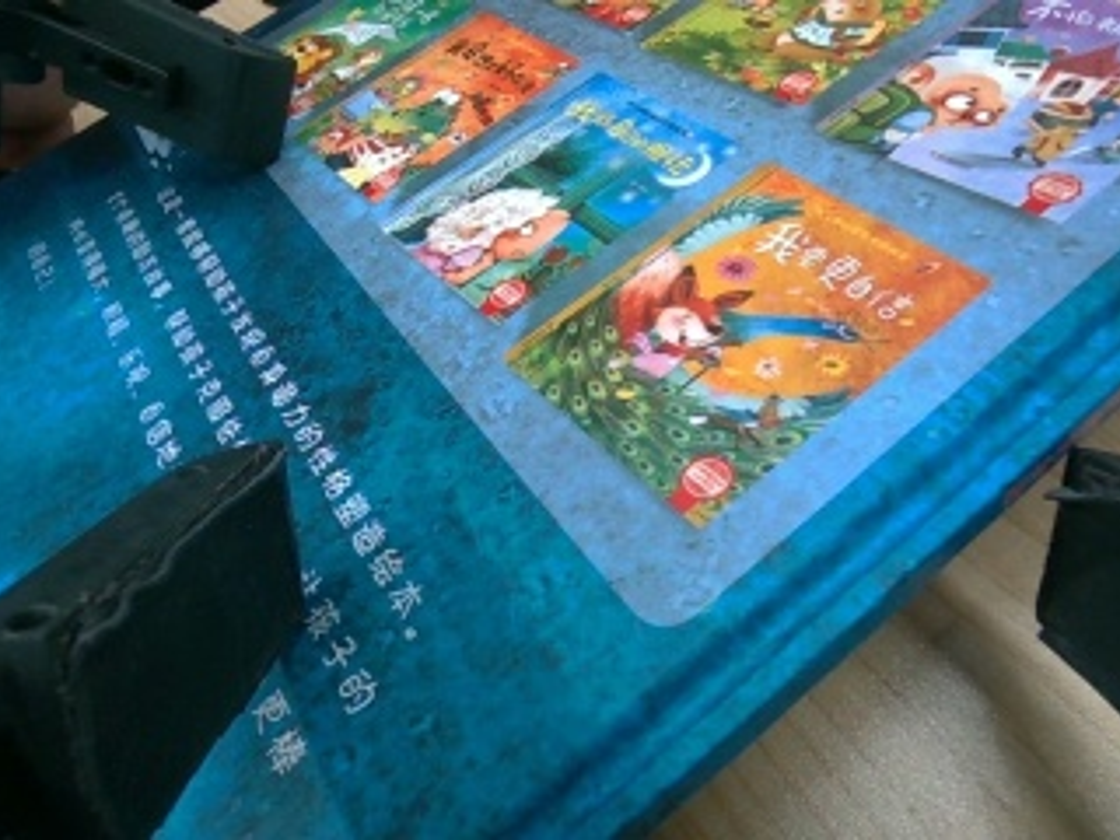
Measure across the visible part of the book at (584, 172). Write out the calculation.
Real span ~ 5.0 cm
Edges: (432, 274), (674, 113)
Span in pixels = sqrt((674 - 432)**2 + (274 - 113)**2) = 291 px
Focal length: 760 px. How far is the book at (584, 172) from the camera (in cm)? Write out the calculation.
Distance = focal length * real span / span in pixels = 760 * 5.0 / 291 = 13.1 cm
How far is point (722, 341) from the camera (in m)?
0.103
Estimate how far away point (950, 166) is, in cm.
10.9
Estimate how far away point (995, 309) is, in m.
0.094
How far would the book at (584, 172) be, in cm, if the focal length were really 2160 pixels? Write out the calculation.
Distance = focal length * real span / span in pixels = 2160 * 5.0 / 291 = 37.1 cm
